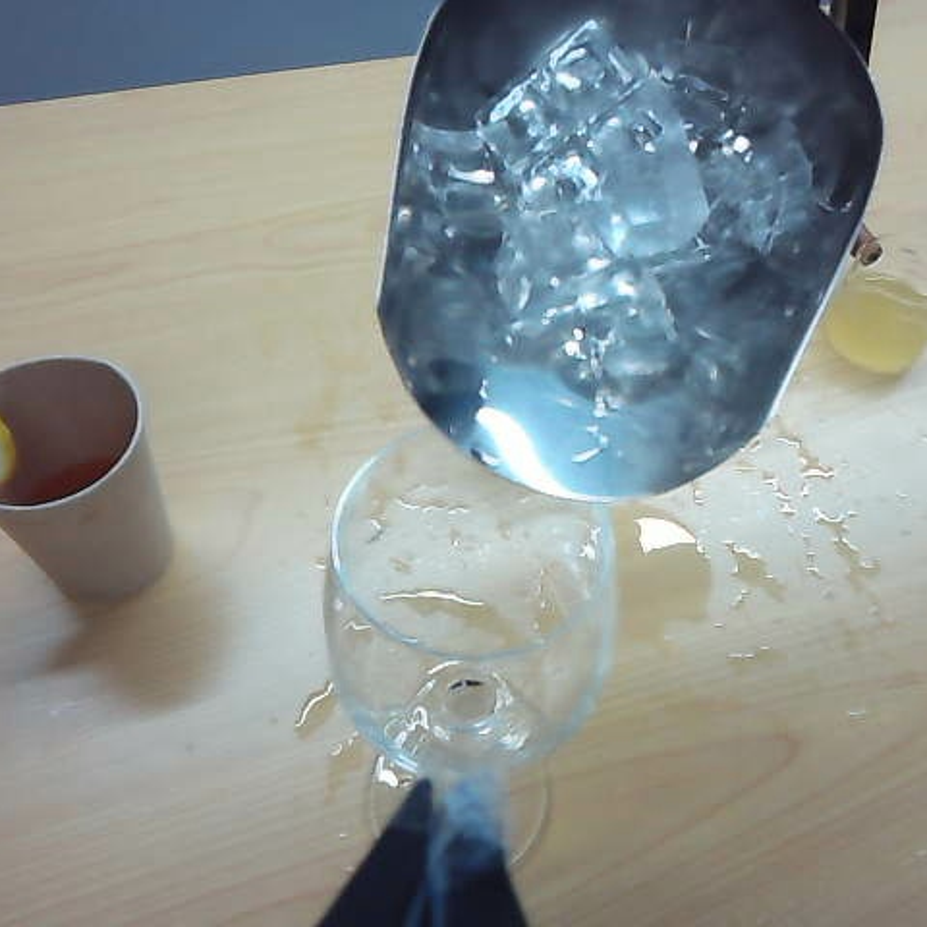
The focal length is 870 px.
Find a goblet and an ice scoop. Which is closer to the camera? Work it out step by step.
Goblet: at (474, 618), depth ≈ 40.7 cm
Ice scoop: at (452, 308), depth ≈ 20.6 cm
Compare the depths: 20.6 < 40.7
Closer to the camera: ice scoop
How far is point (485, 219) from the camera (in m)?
0.21
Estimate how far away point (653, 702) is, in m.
0.39
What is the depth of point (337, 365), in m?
0.49
